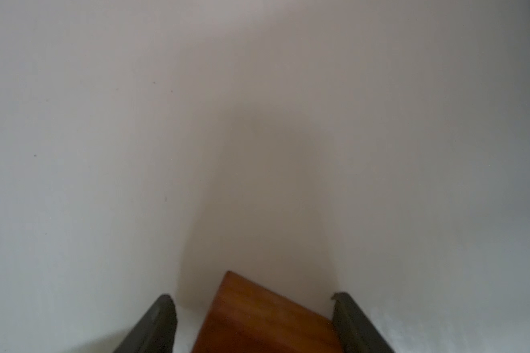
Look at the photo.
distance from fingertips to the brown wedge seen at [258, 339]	2 centimeters
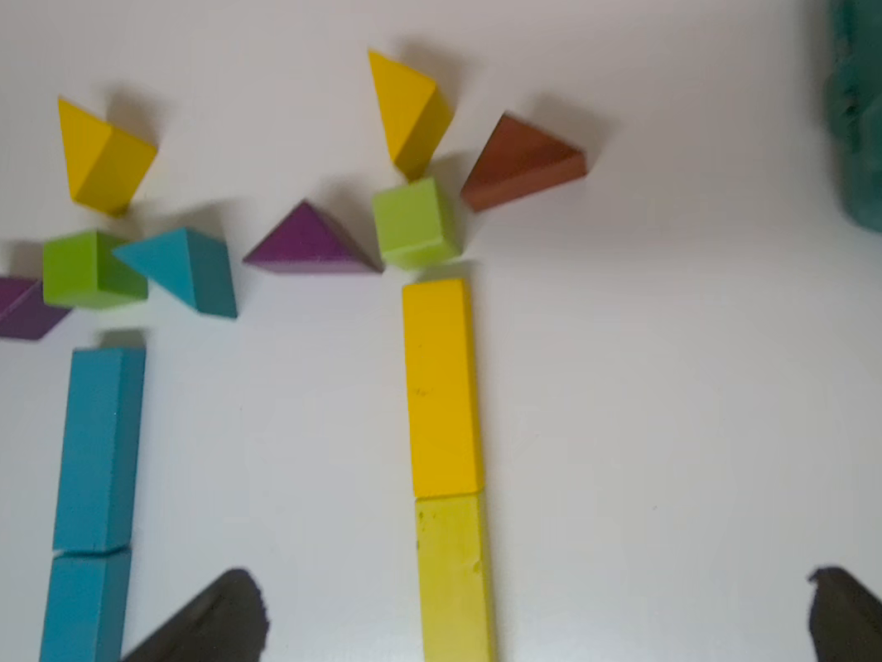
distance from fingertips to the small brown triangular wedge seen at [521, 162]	19 centimeters
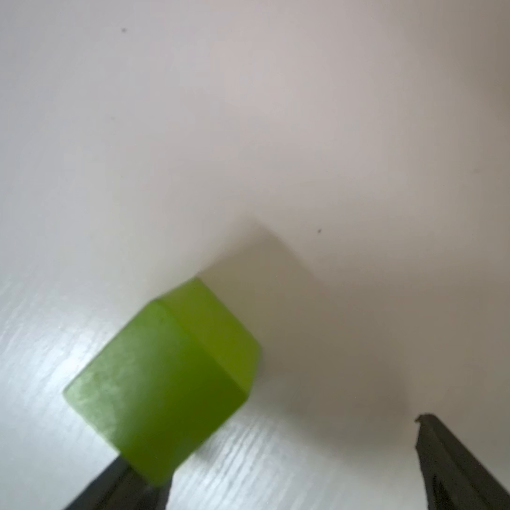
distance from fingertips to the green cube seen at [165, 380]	5 centimeters
